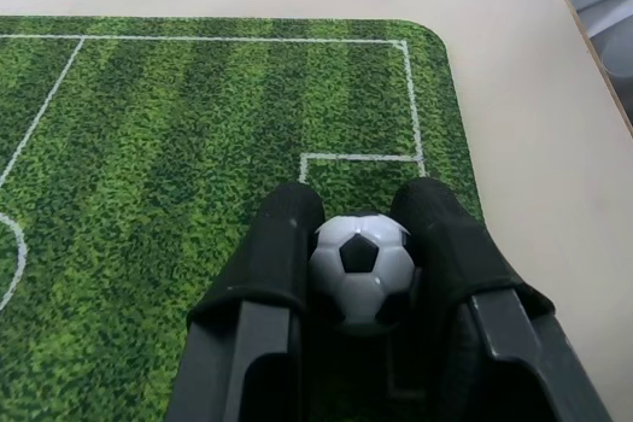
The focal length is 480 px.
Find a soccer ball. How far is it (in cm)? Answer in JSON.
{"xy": [361, 264], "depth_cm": 7.6}
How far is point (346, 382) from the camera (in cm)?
8.1
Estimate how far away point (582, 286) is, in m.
0.10
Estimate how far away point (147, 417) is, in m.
0.08
